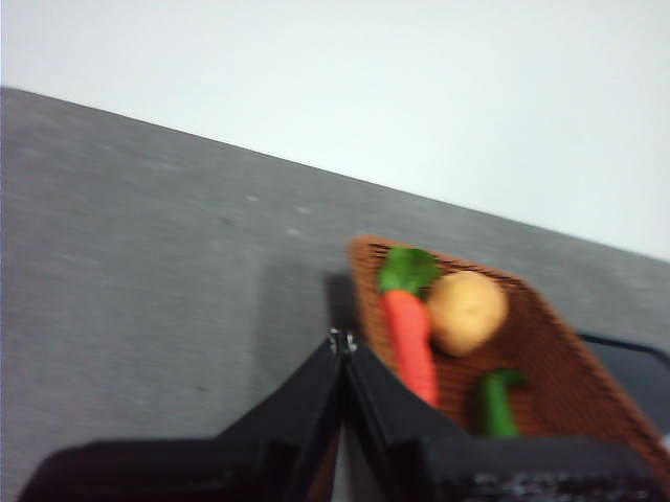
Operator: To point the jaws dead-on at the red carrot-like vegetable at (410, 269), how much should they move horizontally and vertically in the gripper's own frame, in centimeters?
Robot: 5.7 cm right, then 8.0 cm down
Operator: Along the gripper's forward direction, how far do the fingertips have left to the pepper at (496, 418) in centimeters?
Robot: 12.8 cm
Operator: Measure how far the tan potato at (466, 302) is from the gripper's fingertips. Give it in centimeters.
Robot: 25.5 cm
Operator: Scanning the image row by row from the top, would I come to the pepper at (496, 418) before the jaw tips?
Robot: no
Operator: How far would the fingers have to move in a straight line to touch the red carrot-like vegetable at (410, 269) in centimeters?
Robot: 26.9 cm
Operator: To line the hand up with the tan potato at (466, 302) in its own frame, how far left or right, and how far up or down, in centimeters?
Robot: 9.6 cm right, then 9.5 cm down
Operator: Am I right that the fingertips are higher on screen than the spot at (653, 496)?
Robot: yes
